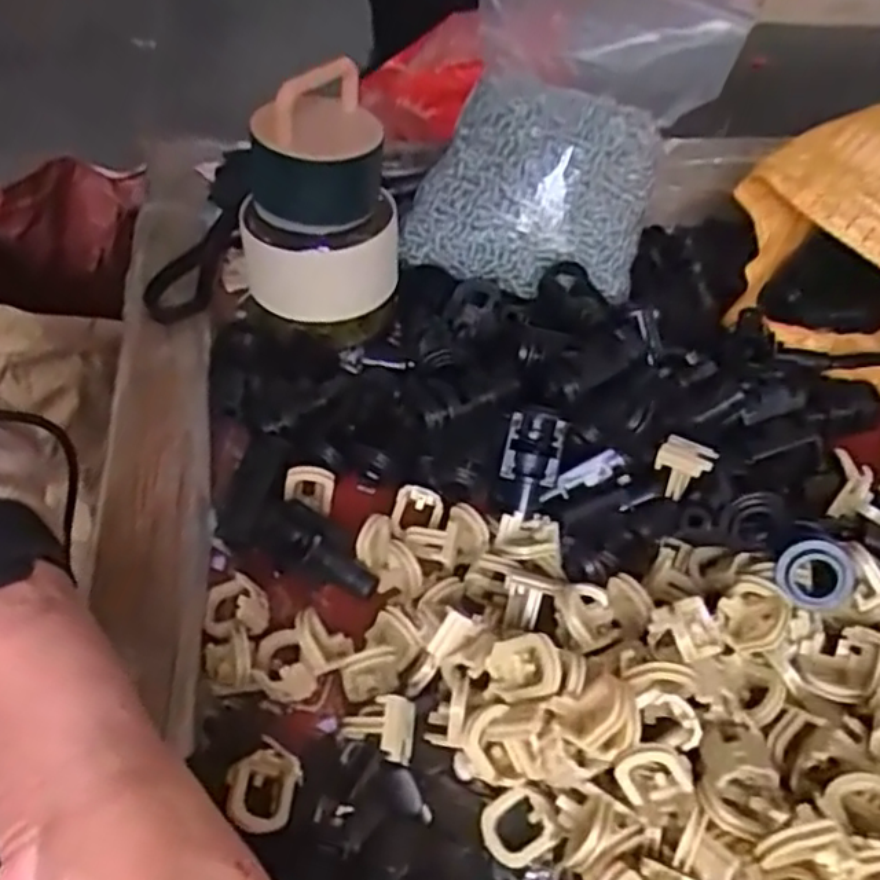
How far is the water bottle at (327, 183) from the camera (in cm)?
40.8
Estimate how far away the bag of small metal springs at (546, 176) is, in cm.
46.0
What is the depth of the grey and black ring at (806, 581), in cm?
31.0
